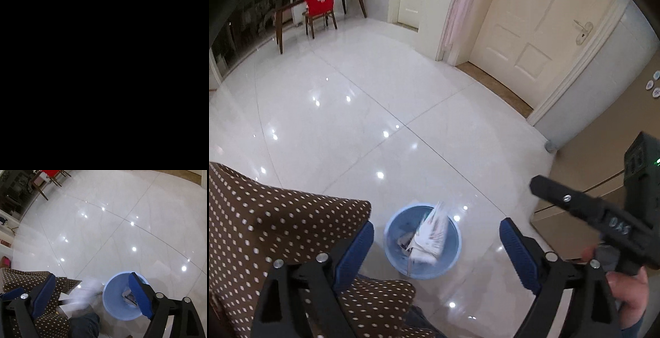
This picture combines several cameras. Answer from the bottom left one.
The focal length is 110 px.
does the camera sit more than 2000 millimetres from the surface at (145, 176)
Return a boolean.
False

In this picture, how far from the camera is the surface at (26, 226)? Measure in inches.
105.8 inches

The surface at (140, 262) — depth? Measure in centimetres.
80.5 centimetres

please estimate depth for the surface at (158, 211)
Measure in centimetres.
85.0 centimetres

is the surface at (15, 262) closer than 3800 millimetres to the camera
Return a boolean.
True

